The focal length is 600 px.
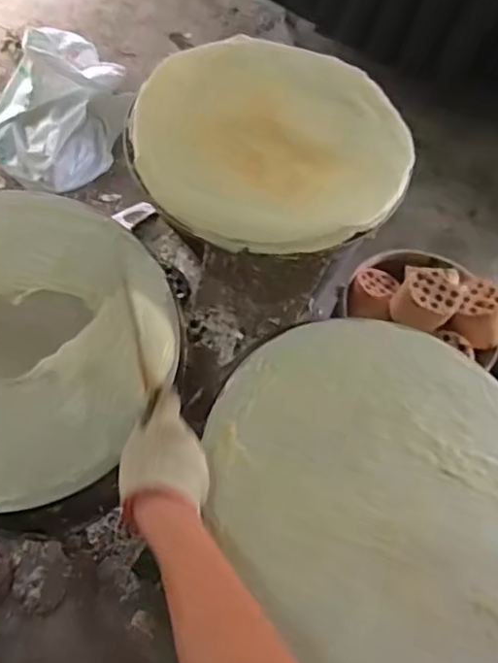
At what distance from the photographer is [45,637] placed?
128.9cm

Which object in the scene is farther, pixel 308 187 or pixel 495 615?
pixel 308 187

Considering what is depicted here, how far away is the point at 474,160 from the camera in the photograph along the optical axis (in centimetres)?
224.4

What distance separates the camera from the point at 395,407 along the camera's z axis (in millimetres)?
714

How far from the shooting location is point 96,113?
1796mm

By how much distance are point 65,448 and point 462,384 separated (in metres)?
0.465

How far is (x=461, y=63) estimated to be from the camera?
1820 mm

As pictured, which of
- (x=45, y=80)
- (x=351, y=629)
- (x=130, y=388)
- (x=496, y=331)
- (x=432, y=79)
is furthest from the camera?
(x=432, y=79)

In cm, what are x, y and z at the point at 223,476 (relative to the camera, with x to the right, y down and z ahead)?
(-3.1, 15.5, 65.5)

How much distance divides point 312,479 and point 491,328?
2.104 ft

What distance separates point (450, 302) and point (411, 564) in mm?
614

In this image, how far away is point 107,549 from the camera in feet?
4.433

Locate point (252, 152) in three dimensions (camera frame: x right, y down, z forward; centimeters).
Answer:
(0.1, -23.9, 80.4)

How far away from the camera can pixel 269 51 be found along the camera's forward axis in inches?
35.71

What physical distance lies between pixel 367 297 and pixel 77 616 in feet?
3.042

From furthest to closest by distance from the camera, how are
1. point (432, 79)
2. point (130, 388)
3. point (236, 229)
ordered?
point (432, 79) → point (236, 229) → point (130, 388)

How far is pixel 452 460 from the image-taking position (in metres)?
0.711

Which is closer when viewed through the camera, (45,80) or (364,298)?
(364,298)

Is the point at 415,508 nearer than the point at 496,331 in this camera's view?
Yes

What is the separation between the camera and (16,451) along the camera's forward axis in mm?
619

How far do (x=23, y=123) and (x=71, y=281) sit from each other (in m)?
1.179

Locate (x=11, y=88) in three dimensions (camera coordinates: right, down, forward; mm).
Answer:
(-712, -725, 1686)

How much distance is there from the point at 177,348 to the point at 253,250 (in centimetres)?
16.2
